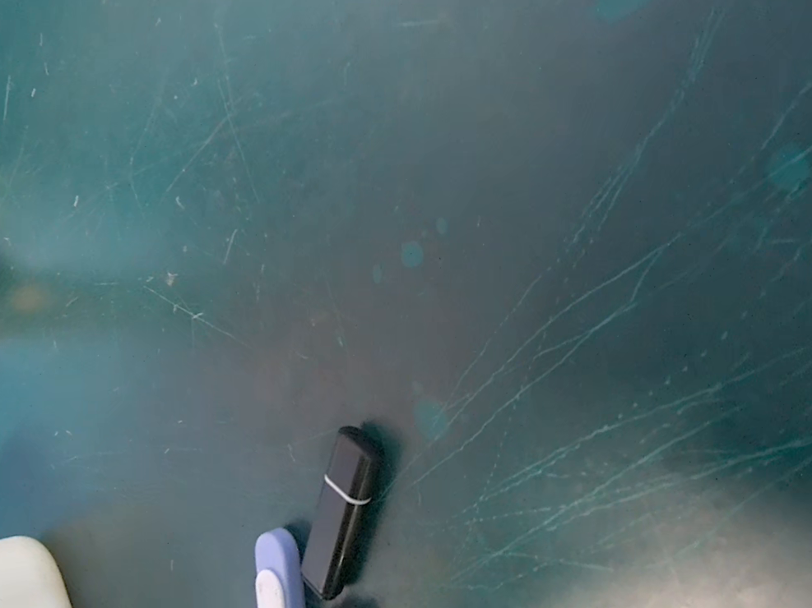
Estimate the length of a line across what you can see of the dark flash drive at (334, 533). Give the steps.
True span ≈ 5.8 cm
Edges: (316, 591), (365, 435)
Span in pixels = √((365 − 316)² + (591 − 435)²) = 164 px
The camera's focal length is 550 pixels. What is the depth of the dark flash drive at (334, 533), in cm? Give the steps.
Distance from the camera = focal length × true span ÷ span in pixels = 550 × 5.8 ÷ 164 = 19.5 cm
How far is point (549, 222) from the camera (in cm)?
14.3
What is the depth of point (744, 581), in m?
0.124
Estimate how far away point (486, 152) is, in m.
0.151
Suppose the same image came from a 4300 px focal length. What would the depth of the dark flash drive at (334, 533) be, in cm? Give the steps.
Distance from the camera = focal length × true span ÷ span in pixels = 4300 × 5.8 ÷ 164 = 152.1 cm
